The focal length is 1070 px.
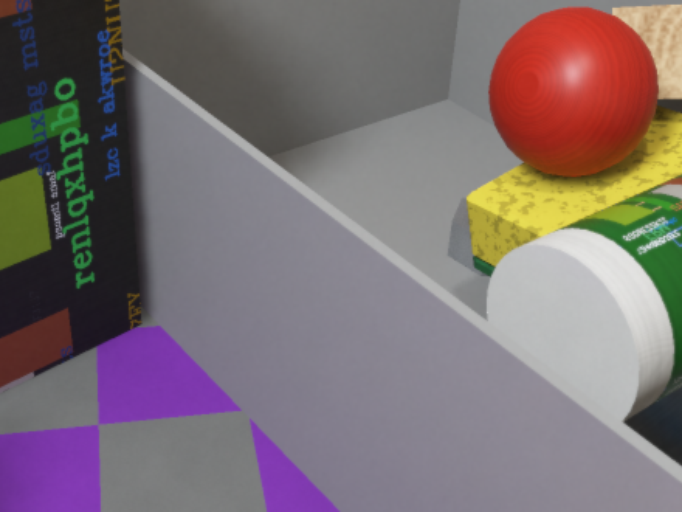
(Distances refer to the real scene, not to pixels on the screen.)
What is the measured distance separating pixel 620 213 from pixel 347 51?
303 millimetres

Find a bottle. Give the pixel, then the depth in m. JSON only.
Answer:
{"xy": [678, 273], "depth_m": 0.299}

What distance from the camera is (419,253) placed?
1.719 ft

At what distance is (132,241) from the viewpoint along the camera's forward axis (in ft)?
1.459

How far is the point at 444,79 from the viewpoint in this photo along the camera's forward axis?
653 mm

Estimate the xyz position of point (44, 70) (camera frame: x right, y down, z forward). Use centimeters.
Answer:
(-10.4, -6.5, 37.7)

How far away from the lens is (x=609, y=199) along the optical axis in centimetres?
41.5

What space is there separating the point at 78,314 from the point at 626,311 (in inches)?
9.51

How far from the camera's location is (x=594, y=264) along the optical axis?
0.957 feet

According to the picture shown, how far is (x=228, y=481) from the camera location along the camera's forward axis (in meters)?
0.399

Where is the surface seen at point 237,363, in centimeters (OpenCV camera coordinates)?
(-4.0, 4.2, 42.0)

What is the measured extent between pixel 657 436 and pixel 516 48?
6.16 inches

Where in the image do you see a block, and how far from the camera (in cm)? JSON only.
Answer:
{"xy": [679, 47], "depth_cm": 43.9}

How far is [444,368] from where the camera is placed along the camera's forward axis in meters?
0.309

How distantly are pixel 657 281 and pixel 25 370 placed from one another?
0.853ft

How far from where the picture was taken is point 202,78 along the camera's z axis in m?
0.539
